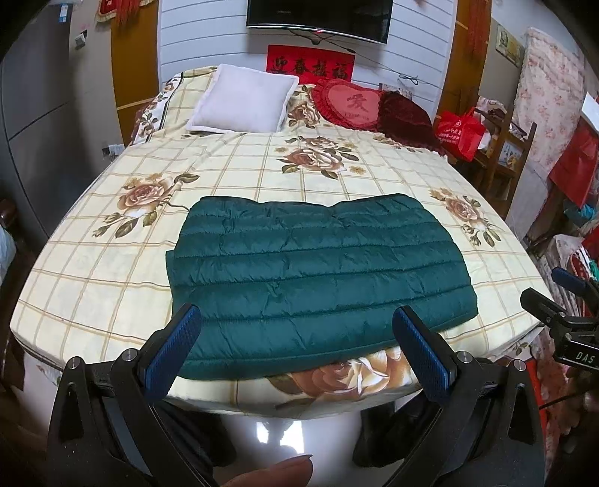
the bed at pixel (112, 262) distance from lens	33.7 cm
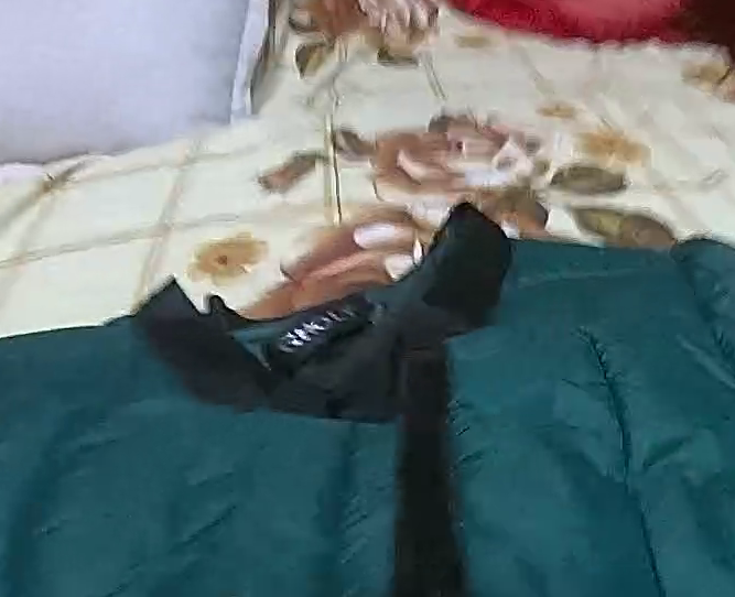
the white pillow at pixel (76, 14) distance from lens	51.2 cm
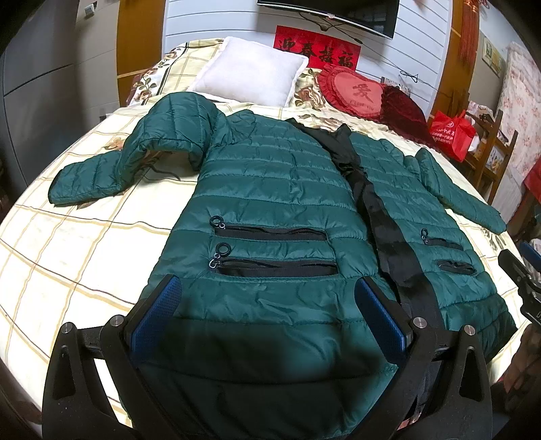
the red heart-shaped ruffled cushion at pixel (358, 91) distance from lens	86.9 cm
